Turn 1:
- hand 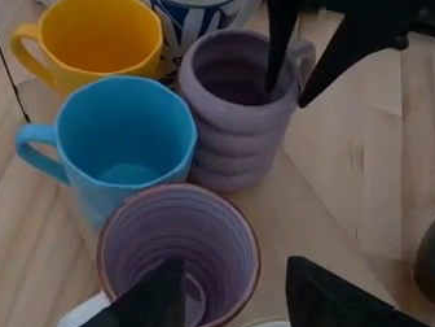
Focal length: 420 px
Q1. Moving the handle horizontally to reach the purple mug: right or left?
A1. right

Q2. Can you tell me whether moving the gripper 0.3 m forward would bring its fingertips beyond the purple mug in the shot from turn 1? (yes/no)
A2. yes

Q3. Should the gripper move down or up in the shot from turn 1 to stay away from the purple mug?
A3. down

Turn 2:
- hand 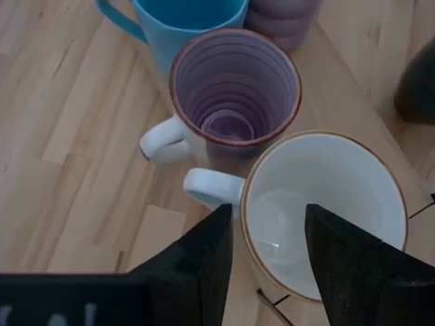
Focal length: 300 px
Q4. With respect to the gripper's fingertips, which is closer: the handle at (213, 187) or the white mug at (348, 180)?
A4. the handle

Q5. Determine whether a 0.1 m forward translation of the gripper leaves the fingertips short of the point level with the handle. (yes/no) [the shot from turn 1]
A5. yes

